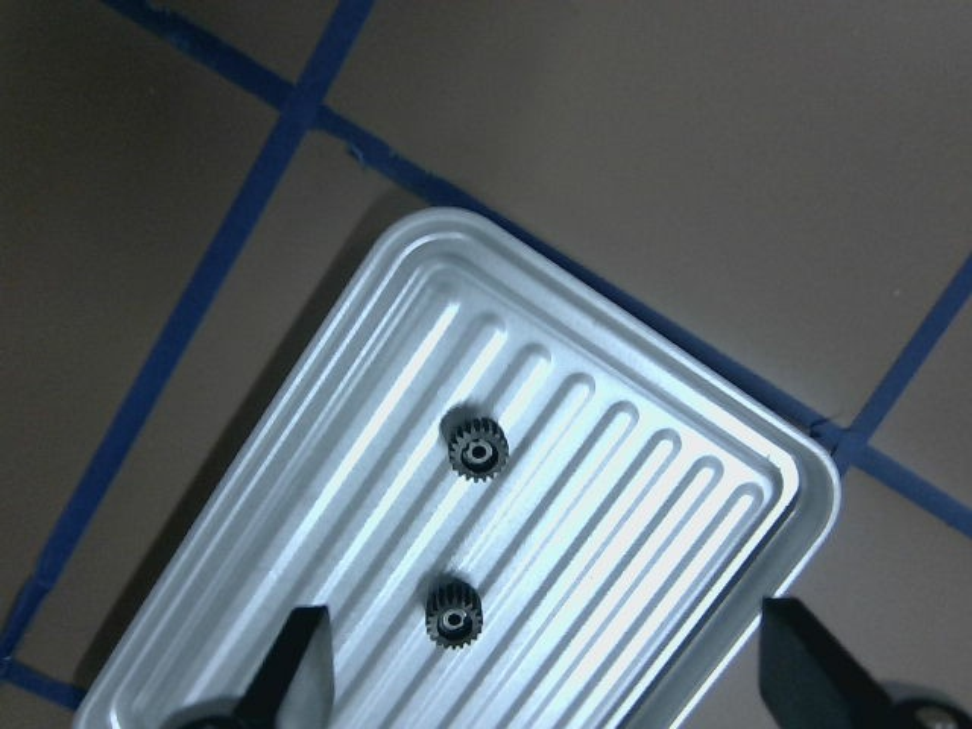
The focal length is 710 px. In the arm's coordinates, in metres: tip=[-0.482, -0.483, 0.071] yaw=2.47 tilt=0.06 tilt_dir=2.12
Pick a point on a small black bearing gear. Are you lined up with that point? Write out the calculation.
Small black bearing gear: pixel (477, 444)
Going straight down, the gripper lands at: (506, 485)
Error right in the image ≈ -0.010 m
Error up in the image ≈ 0.019 m
Image right, in the arm's axes = (cos(yaw), sin(yaw)) = (cos(2.47), sin(2.47)) = (-0.783, 0.622)
Image up, in the arm's axes = (-sin(yaw), cos(yaw)) = (-0.622, -0.783)
Move = error right · image right + error up · image up = -0.010 · (-0.783, 0.622) + 0.019 · (-0.622, -0.783) = (-0.004, -0.021) m
Goal = tip + move = (-0.482, -0.483) + (-0.004, -0.021) = (-0.486, -0.504) m
Distance to move = √((-0.004)² + (-0.021)²) = 0.021 m
Lined up (within 0.02 m)? 0.021 ≥ 0.02, so no
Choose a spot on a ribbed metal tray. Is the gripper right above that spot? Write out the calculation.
Ribbed metal tray: pixel (656, 501)
Going straight down, the gripper lands at: (506, 485)
Error right in the image ≈ 0.057 m
Error up in the image ≈ -0.009 m
Image right, in the arm's axes = (cos(yaw), sin(yaw)) = (cos(2.47), sin(2.47)) = (-0.783, 0.622)
Image up, in the arm's axes = (-sin(yaw), cos(yaw)) = (-0.622, -0.783)
Move = error right · image right + error up · image up = 0.057 · (-0.783, 0.622) + (-0.009) · (-0.622, -0.783) = (-0.039, 0.043) m
Goal = tip + move = (-0.482, -0.483) + (-0.039, 0.043) = (-0.521, -0.440) m
Distance to move = √((-0.039)² + 0.043²) = 0.058 m
Lined up (within 0.02 m)? 0.058 ≥ 0.02, so no
